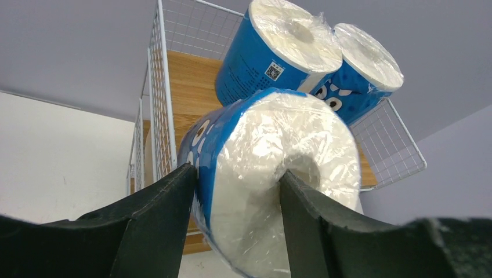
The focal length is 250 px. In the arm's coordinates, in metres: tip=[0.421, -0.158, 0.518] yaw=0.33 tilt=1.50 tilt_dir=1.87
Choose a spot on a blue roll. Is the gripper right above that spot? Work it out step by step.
Blue roll: at (366, 80)
Going straight down, the gripper lands at: (236, 170)
Error right in the image ≈ 0.147 m
Error up in the image ≈ 0.143 m
Image right, in the arm's axes = (cos(yaw), sin(yaw)) = (cos(0.33), sin(0.33)) = (0.946, 0.324)
Image up, in the arm's axes = (-sin(yaw), cos(yaw)) = (-0.324, 0.946)
Move = error right × image right + error up × image up = 0.147 × (0.946, 0.324) + 0.143 × (-0.324, 0.946) = (0.093, 0.183) m
New position = tip + move = (0.421, -0.158) + (0.093, 0.183) = (0.514, 0.025) m
Length of the move = √(0.093² + 0.183²) = 0.205 m
Lined up (within 0.02 m)? 0.205 ≥ 0.02, so no
